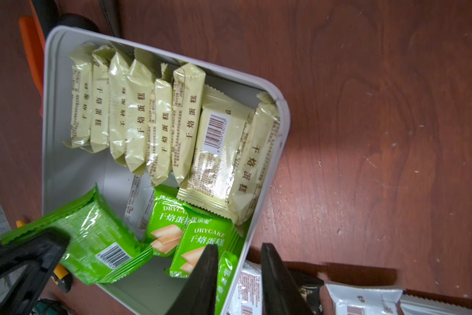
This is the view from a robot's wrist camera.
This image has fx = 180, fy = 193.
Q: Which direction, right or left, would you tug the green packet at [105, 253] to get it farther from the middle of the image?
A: Left
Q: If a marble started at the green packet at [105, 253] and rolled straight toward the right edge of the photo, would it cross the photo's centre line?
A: Yes
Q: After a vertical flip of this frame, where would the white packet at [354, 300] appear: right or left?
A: Right
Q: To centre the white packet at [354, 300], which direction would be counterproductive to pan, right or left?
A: Left
